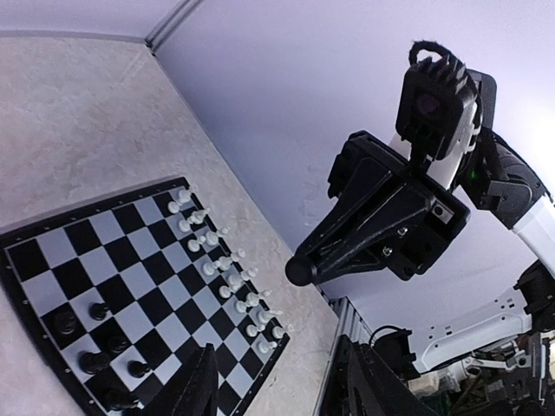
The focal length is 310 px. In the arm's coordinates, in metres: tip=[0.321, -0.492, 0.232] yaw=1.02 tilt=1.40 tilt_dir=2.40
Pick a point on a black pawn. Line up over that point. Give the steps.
Black pawn: pixel (137, 368)
Where the gripper would land: (97, 400)
Error right in the image ≈ 0.028 m
Error up in the image ≈ 0.041 m
Image right, in the arm's axes = (cos(yaw), sin(yaw)) = (cos(1.02), sin(1.02)) = (0.523, 0.852)
Image up, in the arm's axes = (-sin(yaw), cos(yaw)) = (-0.852, 0.523)
Move = error right * image right + error up * image up = 0.028 * (0.523, 0.852) + 0.041 * (-0.852, 0.523) = (-0.020, 0.045) m
Goal = tip + move = (0.321, -0.492) + (-0.020, 0.045) = (0.301, -0.447) m
Length of the move = sqrt((-0.020)^2 + 0.045^2) = 0.049 m
Lined up already (within 0.02 m)? 0.049 >= 0.02, so no
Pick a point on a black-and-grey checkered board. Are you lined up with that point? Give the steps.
Black-and-grey checkered board: pixel (116, 251)
Where the gripper would land: (97, 400)
Error right in the image ≈ -0.027 m, after correcting for the viewing angle (in raw pixels, the point is right of the landing spot)
Error up in the image ≈ 0.143 m
Image right, in the arm's axes = (cos(yaw), sin(yaw)) = (cos(1.02), sin(1.02)) = (0.523, 0.852)
Image up, in the arm's axes = (-sin(yaw), cos(yaw)) = (-0.852, 0.523)
Move = error right * image right + error up * image up = -0.027 * (0.523, 0.852) + 0.143 * (-0.852, 0.523) = (-0.136, 0.052) m
Goal = tip + move = (0.321, -0.492) + (-0.136, 0.052) = (0.185, -0.440) m
Length of the move = sqrt((-0.136)^2 + 0.052^2) = 0.146 m
Lined up (within 0.02 m)? 0.146 >= 0.02, so no
